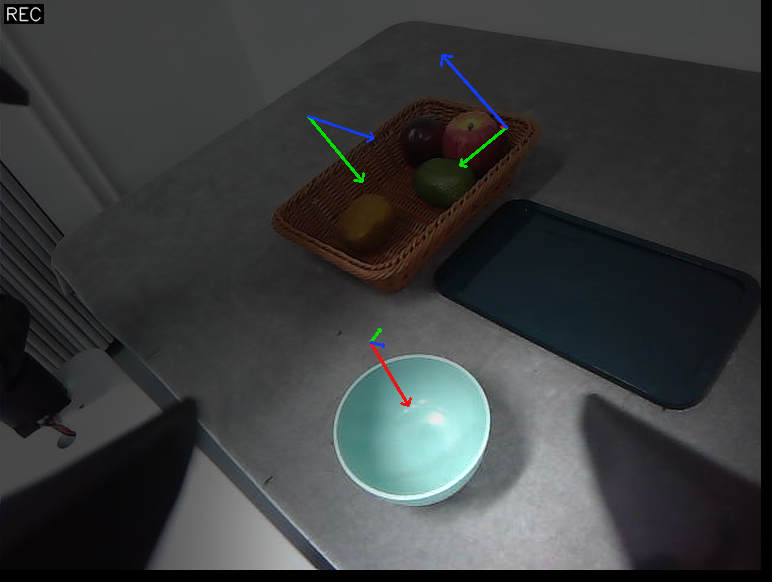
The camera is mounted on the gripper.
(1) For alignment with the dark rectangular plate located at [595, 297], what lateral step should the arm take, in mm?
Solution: 194 millimetres to the right
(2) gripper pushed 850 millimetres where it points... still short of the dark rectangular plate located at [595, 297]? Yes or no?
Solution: no
